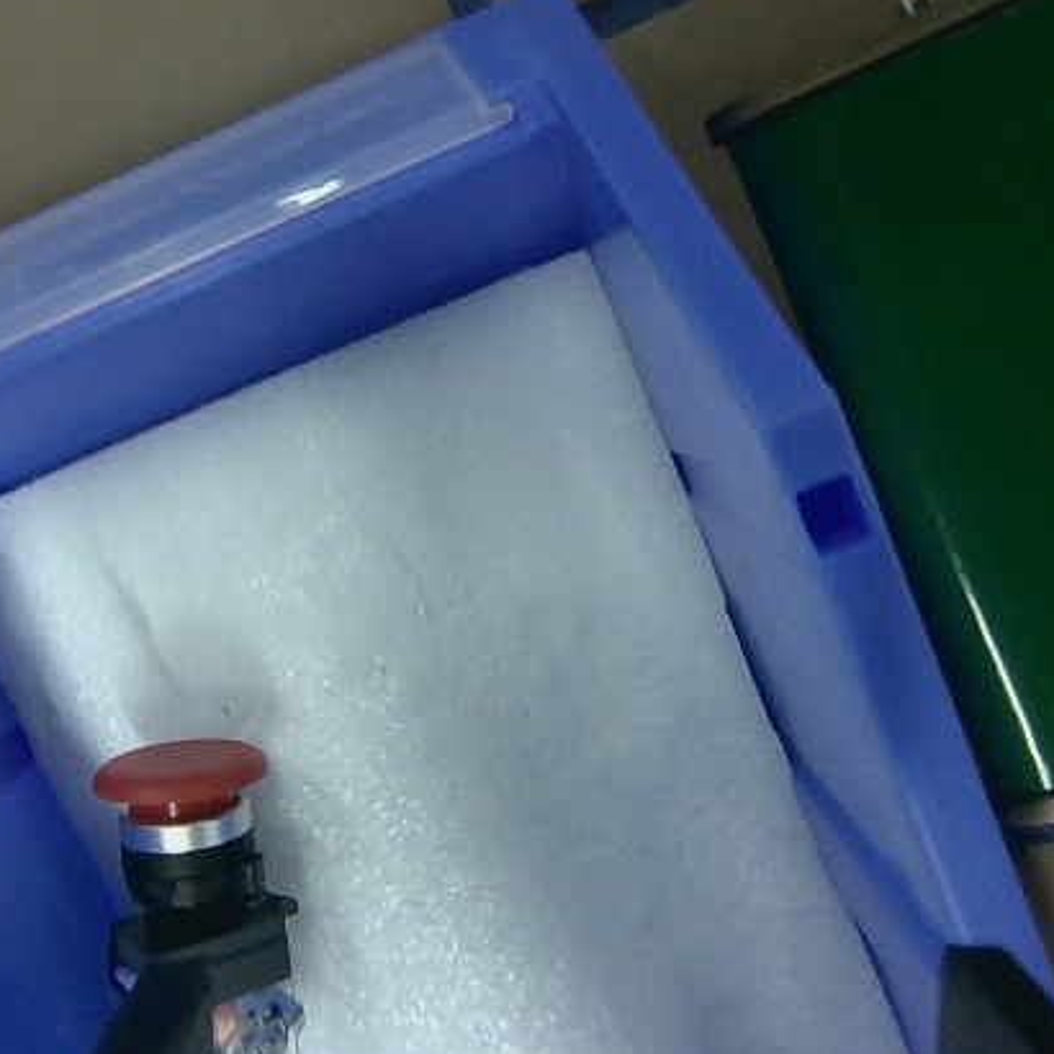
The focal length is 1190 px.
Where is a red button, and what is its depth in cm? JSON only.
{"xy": [173, 782], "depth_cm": 25.1}
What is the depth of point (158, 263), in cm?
23.8
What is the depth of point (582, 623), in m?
0.28
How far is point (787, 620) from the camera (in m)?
0.21
